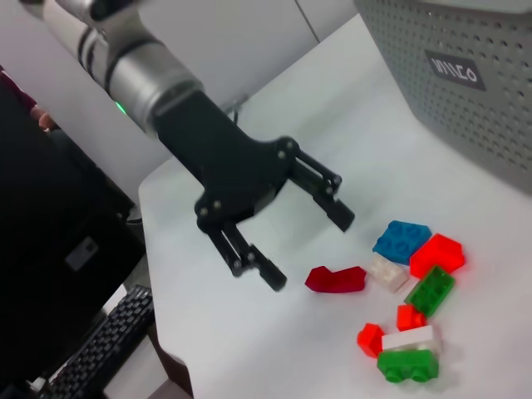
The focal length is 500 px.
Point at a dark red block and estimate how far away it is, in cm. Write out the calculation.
Position in the image: (334, 280)
Edges: (335, 271), (335, 293)
Span in the image = 293 - 271 = 22 px
Real span ≈ 1.8 cm
Depth = focal length * real span / span in the image = 500 * 1.8 / 22 = 40.9 cm
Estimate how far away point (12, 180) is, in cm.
67.3
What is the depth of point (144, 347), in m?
0.837
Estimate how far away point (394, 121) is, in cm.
50.9
